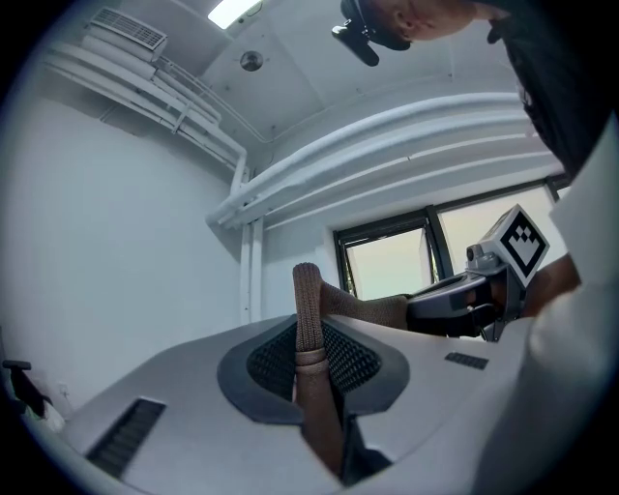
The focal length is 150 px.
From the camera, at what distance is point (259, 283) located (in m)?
1.32

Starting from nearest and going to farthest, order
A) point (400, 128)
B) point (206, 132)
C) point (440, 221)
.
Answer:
1. point (400, 128)
2. point (440, 221)
3. point (206, 132)

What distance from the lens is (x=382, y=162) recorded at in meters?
0.84

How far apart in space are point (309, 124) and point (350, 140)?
123.8 cm

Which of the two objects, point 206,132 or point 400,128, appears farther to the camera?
point 206,132

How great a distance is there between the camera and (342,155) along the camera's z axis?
0.92 m

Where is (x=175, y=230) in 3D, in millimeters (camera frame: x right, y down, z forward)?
(-1294, -156, 1135)

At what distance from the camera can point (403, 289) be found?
130.0 cm

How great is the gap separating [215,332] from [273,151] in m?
2.35

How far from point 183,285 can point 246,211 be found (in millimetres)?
948

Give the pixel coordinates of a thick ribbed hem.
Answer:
(308, 309)

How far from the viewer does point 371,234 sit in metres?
1.31

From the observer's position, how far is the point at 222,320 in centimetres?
135.2

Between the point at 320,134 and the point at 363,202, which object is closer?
the point at 363,202

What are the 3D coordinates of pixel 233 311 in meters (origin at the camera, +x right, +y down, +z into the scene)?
(-0.859, 0.754, 1.497)

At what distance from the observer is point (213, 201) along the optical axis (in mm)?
1567

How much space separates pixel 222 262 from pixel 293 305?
3.138ft

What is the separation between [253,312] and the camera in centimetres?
123.3
